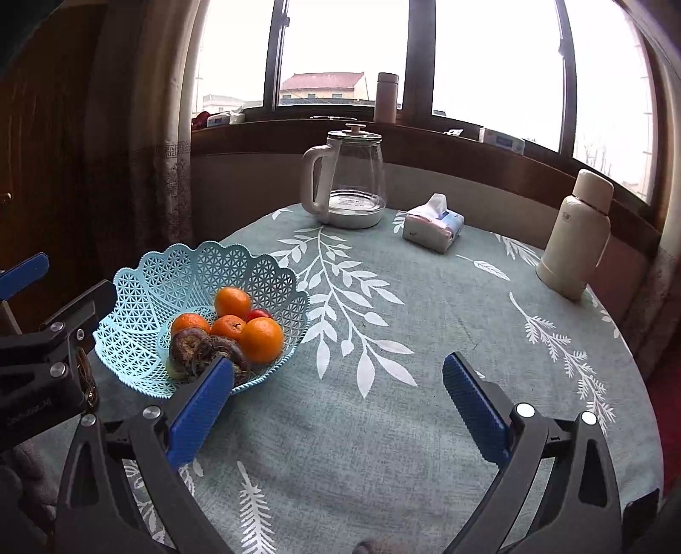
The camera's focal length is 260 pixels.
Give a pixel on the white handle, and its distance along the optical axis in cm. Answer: [323, 186], 48.3 cm
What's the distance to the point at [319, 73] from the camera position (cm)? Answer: About 73.2 cm.
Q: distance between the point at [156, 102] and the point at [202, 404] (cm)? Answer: About 115.3 cm.
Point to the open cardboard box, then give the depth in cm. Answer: This image doesn't seem to have an open cardboard box in it.
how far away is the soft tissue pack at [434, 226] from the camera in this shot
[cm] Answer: About 44.7 cm.
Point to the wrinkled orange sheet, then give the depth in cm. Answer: I don't see any wrinkled orange sheet in this image.
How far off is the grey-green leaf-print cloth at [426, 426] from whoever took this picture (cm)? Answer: About 18.8 cm.
